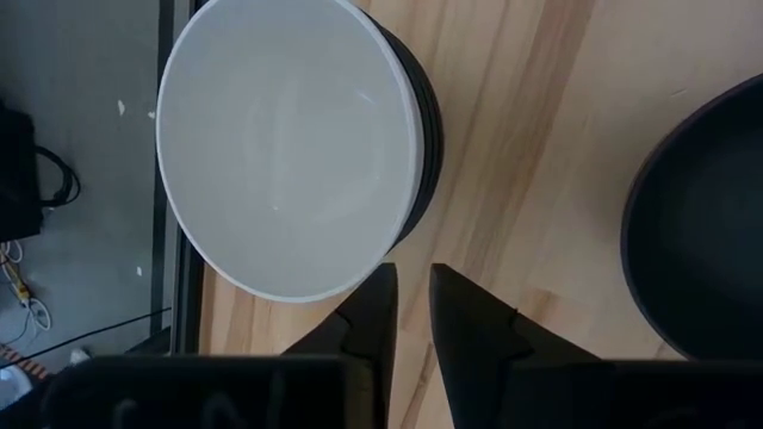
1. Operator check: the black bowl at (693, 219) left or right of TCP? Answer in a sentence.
To center on the black bowl at (693, 219), the arm must translate right.
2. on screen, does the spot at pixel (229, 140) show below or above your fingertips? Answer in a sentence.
In the image, the spot at pixel (229, 140) is above the fingertips.
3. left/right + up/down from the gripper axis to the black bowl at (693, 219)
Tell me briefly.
Go 0.169 meters to the right and 0.021 meters down.
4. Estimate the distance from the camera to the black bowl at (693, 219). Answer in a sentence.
The distance between the lens and the black bowl at (693, 219) is 0.222 meters.
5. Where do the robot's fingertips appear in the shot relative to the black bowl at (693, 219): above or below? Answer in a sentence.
In the shot, the robot's fingertips are below the black bowl at (693, 219).
